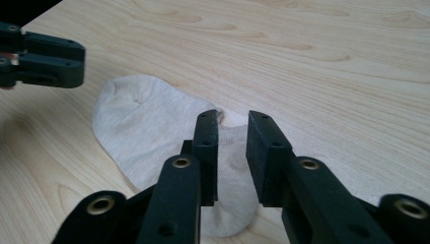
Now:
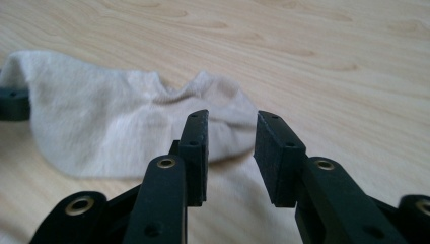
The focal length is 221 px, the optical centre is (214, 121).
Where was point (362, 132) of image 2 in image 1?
[349, 112]
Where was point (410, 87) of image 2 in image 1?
[396, 73]
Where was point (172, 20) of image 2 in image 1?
[189, 25]
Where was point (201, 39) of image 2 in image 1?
[213, 40]
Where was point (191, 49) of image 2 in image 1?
[204, 49]
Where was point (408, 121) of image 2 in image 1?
[391, 102]
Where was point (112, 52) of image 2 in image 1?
[139, 56]
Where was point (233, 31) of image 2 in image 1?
[241, 31]
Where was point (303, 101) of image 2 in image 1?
[299, 88]
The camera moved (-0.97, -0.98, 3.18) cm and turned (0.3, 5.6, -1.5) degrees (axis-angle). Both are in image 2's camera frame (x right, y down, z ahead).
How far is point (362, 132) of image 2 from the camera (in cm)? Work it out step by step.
In image 1: (349, 112)
Lens distortion: small
With the camera's turn undone = (349, 112) rotated by (-0.3, -5.6, 1.5) degrees = (321, 117)
Shift in x = 321 - 362 = -41 px
Pixels from centre = 321 - 214 = 107 px
Depth = (focal length * move right - pixels from centre * move ahead) / shift = (221 * (-0.97) - 107 * 3.18) / (-41) = (-214.37 - 340.26) / (-41) = -554.63 / (-41) = 13.5 cm
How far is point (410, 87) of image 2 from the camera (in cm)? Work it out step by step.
In image 1: (396, 73)
Lens distortion: small
With the camera's turn undone = (396, 73) rotated by (-0.3, -5.6, 1.5) degrees = (363, 82)
Shift in x = 363 - 410 = -47 px
Pixels from centre = 363 - 214 = 149 px
Depth = (focal length * move right - pixels from centre * move ahead) / shift = (221 * (-0.97) - 149 * 3.18) / (-47) = (-214.37 - 473.82) / (-47) = -688.19 / (-47) = 14.6 cm
